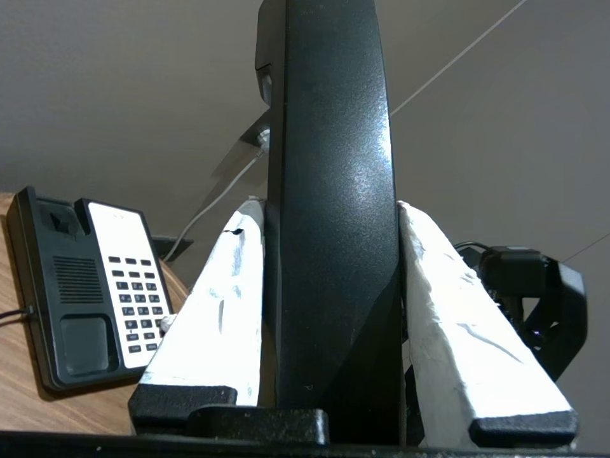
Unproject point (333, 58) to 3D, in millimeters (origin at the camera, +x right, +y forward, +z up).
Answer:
(8, 117, 48)

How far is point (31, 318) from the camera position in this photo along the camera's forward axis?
1.255 ft

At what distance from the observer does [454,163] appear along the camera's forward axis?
895mm

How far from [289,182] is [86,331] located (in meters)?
0.38

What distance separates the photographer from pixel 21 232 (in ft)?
1.34

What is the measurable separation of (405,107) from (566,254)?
0.47 meters

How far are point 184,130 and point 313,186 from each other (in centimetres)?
59.6

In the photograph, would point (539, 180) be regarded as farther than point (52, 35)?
Yes

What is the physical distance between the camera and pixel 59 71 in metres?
0.45

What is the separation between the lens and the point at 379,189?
10.7cm

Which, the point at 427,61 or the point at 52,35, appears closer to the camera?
the point at 52,35

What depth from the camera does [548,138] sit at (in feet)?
2.65

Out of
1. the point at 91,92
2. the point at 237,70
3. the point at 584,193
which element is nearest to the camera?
the point at 91,92

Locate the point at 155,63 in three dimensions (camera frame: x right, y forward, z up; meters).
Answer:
(-0.191, 0.519, 0.210)

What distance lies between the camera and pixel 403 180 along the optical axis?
957mm

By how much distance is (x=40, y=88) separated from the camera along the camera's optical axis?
0.45 metres

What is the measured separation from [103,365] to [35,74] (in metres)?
0.32

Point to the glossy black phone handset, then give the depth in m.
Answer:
(328, 210), 0.104 m
